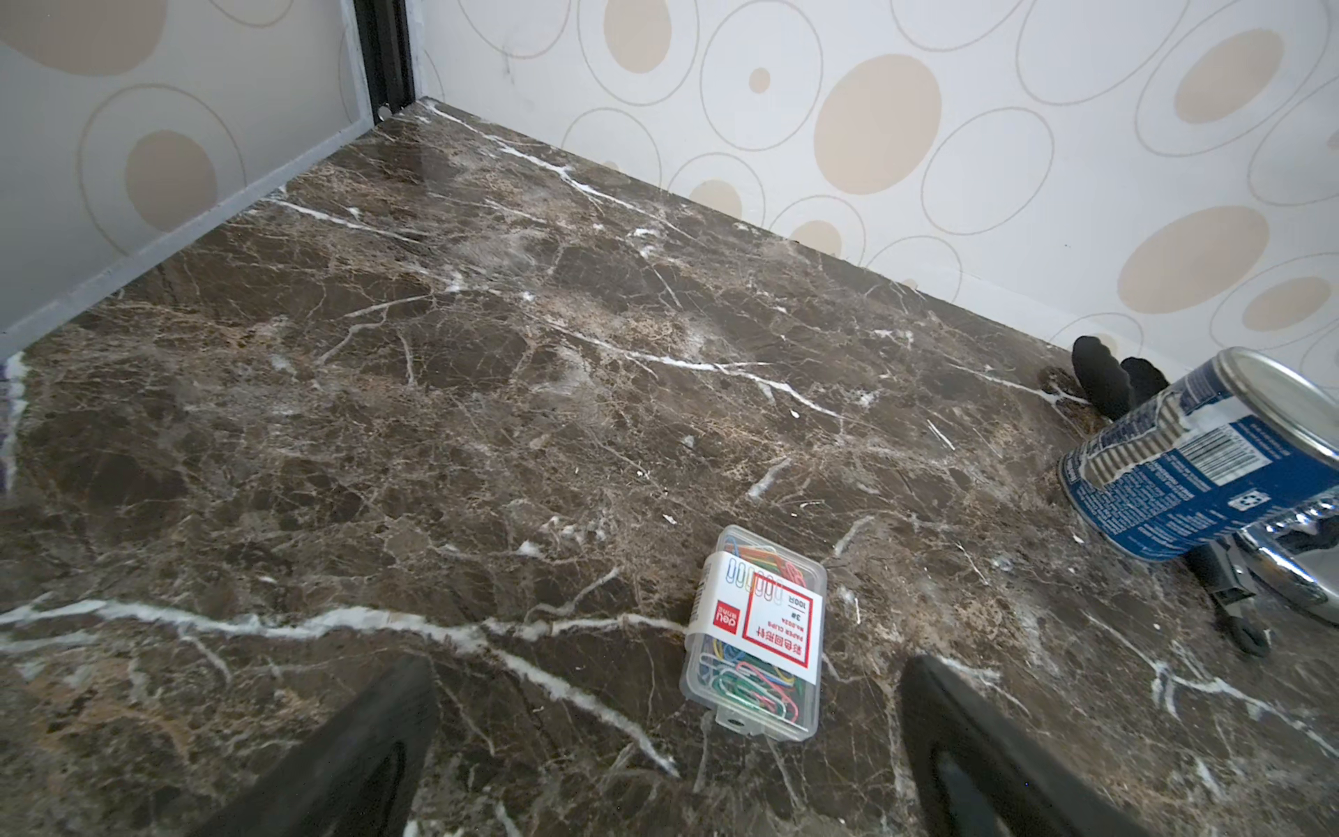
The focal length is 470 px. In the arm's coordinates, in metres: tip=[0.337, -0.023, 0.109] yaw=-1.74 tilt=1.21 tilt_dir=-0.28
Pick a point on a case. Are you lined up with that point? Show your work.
Case: pixel (758, 630)
Where the gripper would land if it went straight down: (582, 760)
Error right in the picture ≈ 0.062 m
Error up in the picture ≈ 0.039 m
Picture right, in the arm's axes = (cos(yaw), sin(yaw)) = (cos(-1.74), sin(-1.74)) = (-0.168, -0.986)
Picture up, in the arm's axes = (-sin(yaw), cos(yaw)) = (0.986, -0.168)
Move = error right * picture right + error up * picture up = 0.062 * (-0.168, -0.986) + 0.039 * (0.986, -0.168) = (0.028, -0.068) m
Target = tip + move = (0.337, -0.023) + (0.028, -0.068) = (0.365, -0.091) m
Length of the move = sqrt(0.028^2 + (-0.068)^2) = 0.074 m
Lined up (within 0.02 m)? 0.074 >= 0.02, so no
